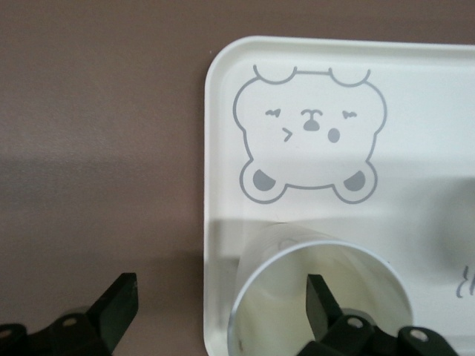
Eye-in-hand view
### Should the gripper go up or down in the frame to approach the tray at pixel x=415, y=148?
Up.

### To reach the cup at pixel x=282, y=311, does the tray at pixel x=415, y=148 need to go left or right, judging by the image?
Left.

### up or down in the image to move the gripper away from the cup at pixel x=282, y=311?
Up.

